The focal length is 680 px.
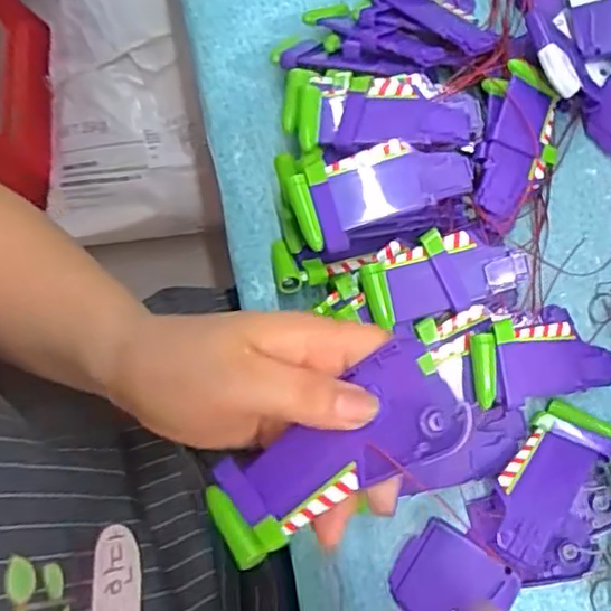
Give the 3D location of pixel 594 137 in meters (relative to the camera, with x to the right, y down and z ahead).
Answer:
(0.179, -0.104, 0.386)

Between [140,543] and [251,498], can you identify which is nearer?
[251,498]

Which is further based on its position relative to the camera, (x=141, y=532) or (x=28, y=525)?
(x=141, y=532)

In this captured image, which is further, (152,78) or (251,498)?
(152,78)

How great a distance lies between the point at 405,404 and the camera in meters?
0.29

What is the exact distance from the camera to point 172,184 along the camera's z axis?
1.04m

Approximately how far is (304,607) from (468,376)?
14.4cm

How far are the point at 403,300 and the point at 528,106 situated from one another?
136mm

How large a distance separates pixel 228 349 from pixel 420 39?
0.23 meters

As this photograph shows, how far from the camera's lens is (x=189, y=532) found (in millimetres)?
413

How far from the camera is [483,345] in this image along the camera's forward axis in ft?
1.10

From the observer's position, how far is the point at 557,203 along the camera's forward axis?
0.39 metres

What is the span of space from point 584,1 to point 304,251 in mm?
231

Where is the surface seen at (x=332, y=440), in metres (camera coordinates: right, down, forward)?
(0.015, 0.057, 0.295)

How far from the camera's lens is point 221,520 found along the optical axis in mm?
307

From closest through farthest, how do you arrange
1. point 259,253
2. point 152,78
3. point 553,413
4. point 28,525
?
point 28,525, point 553,413, point 259,253, point 152,78

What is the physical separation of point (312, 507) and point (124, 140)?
85.5cm

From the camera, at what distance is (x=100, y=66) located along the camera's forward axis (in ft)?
3.49

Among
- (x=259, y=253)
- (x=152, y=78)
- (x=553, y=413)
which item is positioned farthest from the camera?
(x=152, y=78)

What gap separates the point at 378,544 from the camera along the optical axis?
1.189 ft

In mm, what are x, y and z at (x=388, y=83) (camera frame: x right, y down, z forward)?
(48, -122, 366)

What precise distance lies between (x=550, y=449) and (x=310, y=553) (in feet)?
0.45

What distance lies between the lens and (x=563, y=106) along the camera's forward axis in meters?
0.39
